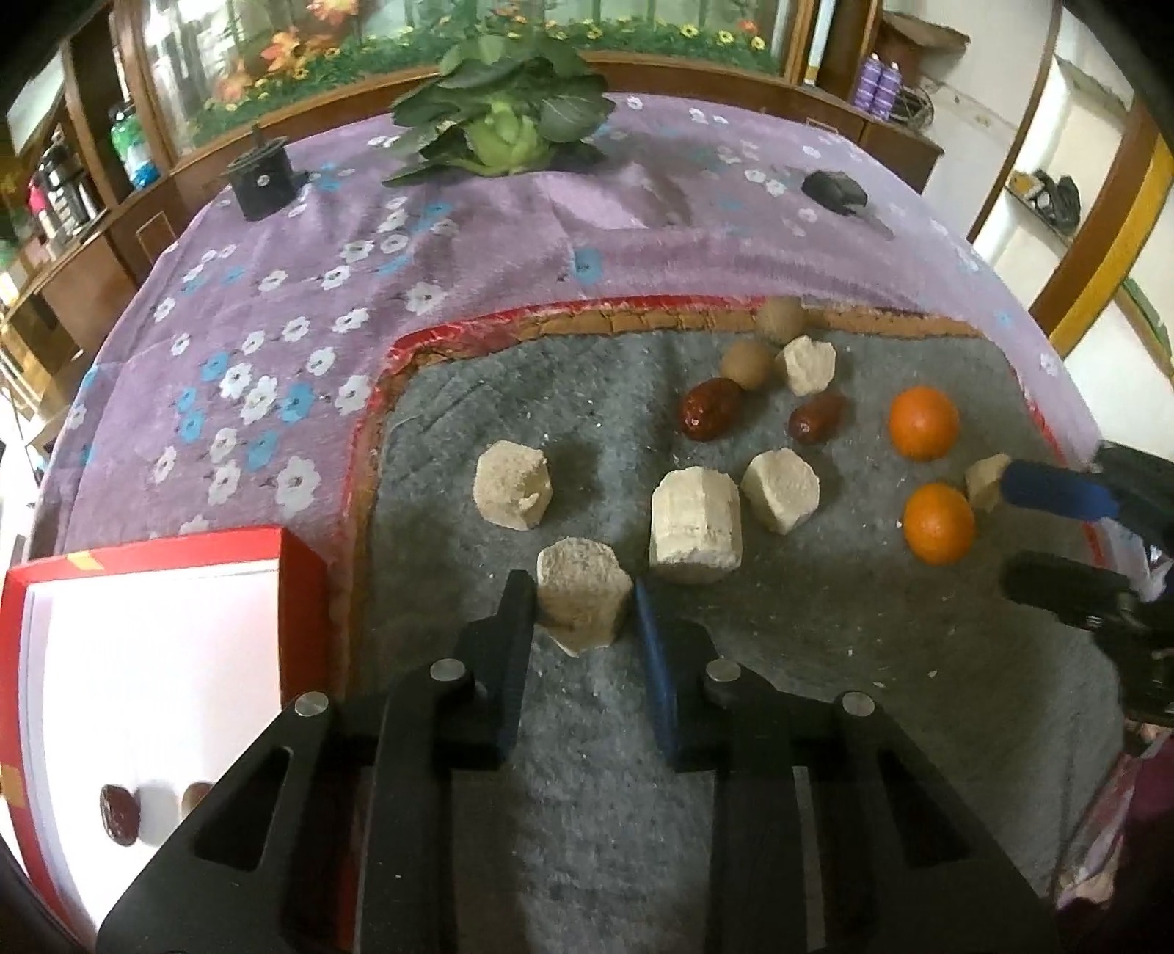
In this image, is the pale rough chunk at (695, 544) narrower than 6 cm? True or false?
true

